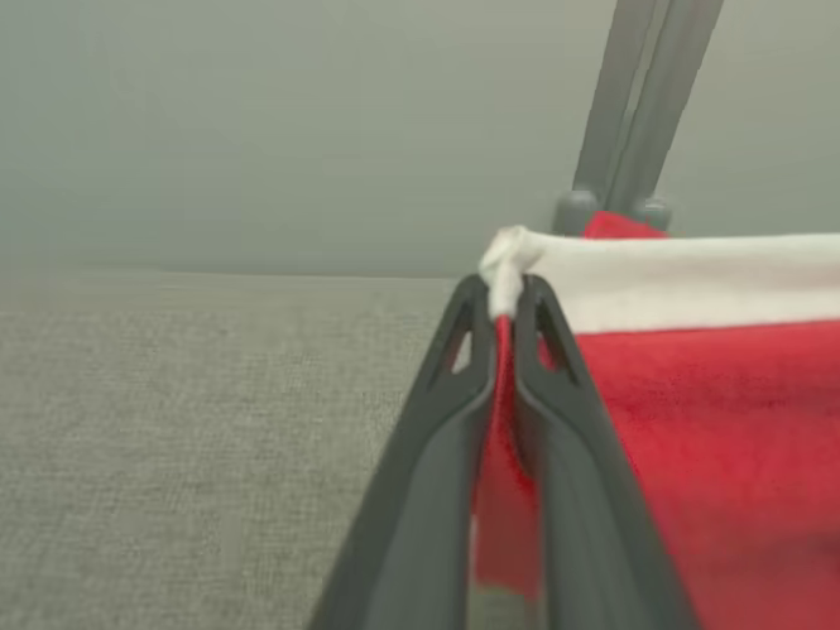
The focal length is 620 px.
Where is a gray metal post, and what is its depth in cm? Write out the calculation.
Pixel: (672, 17)
Opposite edges: (613, 14), (708, 40)
Size in the image = sqrt((708 - 613)**2 + (40 - 14)**2) = 98 px
Actual size ~ 7.7 cm
Distance = focal length * actual size / size in the image = 620 * 7.7 / 98 = 48.7 cm
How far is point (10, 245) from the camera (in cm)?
56.0
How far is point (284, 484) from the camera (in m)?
0.184
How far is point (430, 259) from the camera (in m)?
0.609
